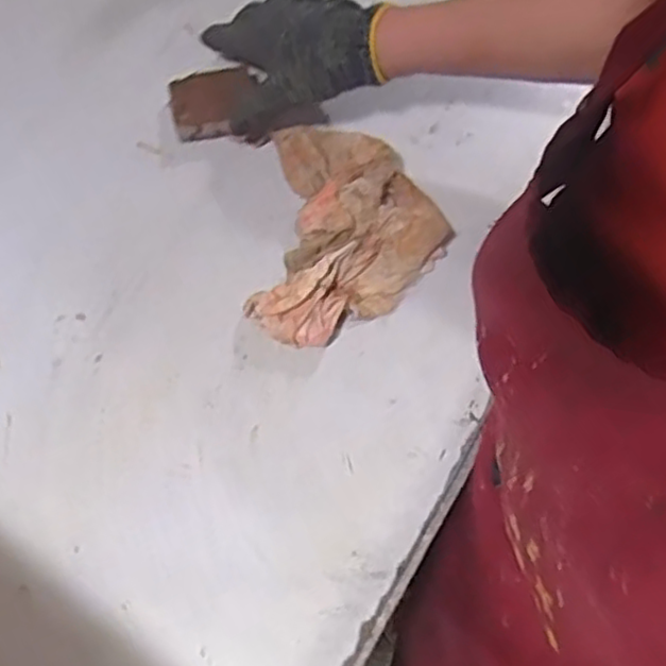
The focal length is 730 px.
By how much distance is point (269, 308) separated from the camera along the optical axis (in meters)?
0.536

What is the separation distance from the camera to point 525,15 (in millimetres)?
504

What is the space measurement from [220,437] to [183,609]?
0.121 m

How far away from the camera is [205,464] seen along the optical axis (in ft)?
1.718

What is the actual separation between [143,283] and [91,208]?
0.267 ft

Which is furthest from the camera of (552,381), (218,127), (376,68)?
(218,127)

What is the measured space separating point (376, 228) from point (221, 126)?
0.165 meters

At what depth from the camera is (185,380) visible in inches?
21.63

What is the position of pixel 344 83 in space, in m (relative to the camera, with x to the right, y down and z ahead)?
(0.009, -0.180, 0.547)

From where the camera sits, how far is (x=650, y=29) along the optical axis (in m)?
0.264

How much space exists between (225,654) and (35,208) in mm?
376

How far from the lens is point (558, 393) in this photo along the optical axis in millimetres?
251

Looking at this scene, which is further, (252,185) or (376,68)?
(252,185)

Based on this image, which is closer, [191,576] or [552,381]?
[552,381]

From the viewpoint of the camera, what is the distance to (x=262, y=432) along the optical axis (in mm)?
535

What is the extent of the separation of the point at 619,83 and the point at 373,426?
1.054ft

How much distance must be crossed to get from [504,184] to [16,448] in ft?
1.385

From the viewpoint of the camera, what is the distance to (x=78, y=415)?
1.773 ft

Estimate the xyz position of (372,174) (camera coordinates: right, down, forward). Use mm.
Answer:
(30, -120, 570)

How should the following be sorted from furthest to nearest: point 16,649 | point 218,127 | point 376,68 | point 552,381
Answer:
point 218,127, point 376,68, point 16,649, point 552,381

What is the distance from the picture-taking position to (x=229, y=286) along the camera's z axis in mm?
582

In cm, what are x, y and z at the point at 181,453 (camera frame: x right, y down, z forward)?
(-10.9, 8.7, 52.6)

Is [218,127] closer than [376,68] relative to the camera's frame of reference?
No
